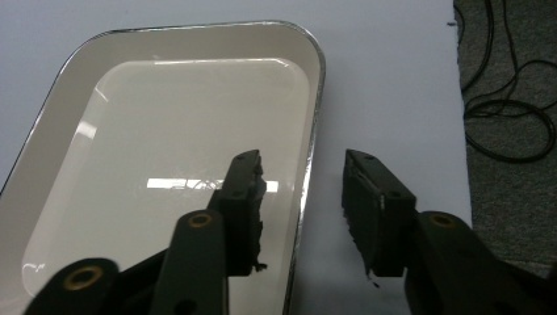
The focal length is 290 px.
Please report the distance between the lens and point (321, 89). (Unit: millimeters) approx. 114mm
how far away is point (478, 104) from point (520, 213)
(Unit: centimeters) approx. 31.1cm
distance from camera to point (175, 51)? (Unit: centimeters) approx. 16.3cm
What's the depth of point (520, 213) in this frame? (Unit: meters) approx. 0.690m
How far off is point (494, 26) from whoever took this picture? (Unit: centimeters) approx. 87.1cm
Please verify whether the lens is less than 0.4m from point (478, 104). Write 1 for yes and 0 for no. 0
